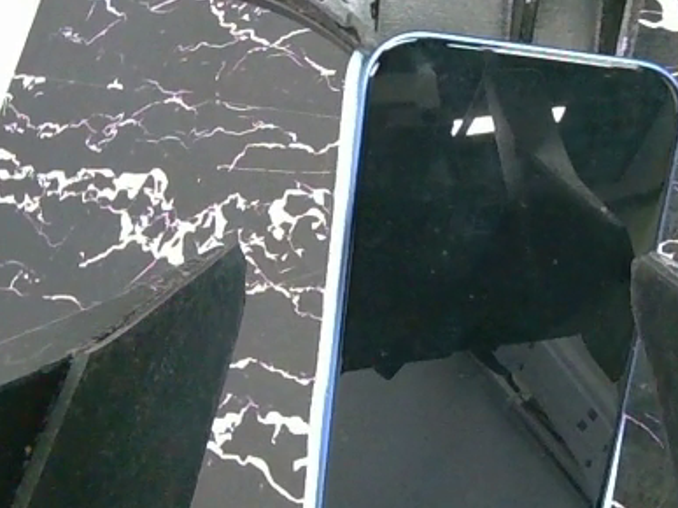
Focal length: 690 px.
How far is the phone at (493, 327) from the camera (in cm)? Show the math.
Real size ≈ 7.0 cm
Edge pixels: (325, 309), (632, 342)
Size in pixels = √((632 - 325)² + (342 - 309)²) = 309 px
Depth = focal length × real size / size in pixels = 690 × 7.0 / 309 = 15.6 cm
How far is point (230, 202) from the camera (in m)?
0.430
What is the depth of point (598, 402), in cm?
16.0
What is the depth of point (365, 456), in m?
0.156
